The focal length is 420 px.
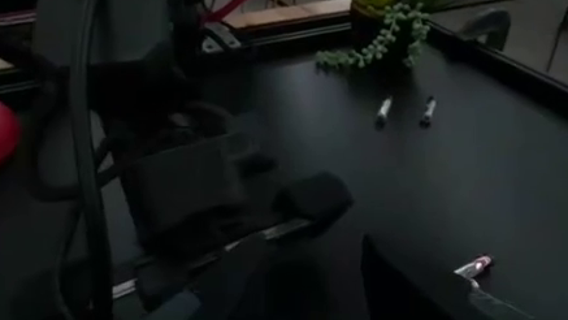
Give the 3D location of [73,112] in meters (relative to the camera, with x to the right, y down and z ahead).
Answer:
(-0.085, -0.019, 0.169)

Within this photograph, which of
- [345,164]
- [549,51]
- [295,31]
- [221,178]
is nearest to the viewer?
[221,178]

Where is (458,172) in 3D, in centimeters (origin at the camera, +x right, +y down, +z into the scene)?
(15.4, 1.1, 38.1)

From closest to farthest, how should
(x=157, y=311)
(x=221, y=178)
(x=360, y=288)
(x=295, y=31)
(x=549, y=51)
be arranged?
1. (x=157, y=311)
2. (x=221, y=178)
3. (x=360, y=288)
4. (x=295, y=31)
5. (x=549, y=51)

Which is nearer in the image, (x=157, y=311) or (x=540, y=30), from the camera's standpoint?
(x=157, y=311)

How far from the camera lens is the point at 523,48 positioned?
8.565ft

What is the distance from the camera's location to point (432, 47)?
1.991ft

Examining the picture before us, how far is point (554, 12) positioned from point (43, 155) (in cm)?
375.0

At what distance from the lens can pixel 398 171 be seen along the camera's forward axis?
38.0cm

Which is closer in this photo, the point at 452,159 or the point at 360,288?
the point at 360,288

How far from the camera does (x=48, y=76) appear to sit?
0.625 feet

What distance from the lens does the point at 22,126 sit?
428 millimetres

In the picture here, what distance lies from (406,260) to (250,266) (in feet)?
0.10

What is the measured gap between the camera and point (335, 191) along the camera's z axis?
0.27 m

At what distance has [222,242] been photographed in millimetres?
212

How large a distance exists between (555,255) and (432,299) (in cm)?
29.3

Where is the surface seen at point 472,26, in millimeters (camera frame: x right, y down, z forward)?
(252, -178, 582)

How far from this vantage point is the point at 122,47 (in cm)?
19.2

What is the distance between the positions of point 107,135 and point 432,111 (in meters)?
0.35

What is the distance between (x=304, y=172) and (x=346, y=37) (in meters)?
0.30

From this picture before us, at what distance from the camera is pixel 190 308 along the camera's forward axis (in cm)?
6.4

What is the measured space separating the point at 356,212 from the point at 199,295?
27.8 centimetres
